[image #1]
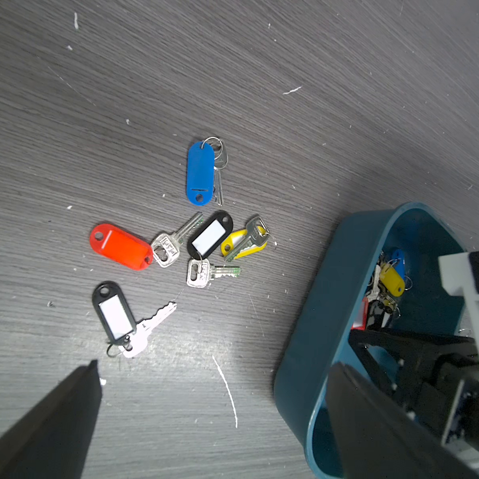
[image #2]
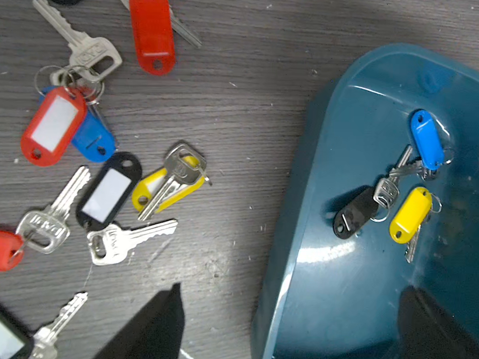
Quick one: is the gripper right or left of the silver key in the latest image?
right
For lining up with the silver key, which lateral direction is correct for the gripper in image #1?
left
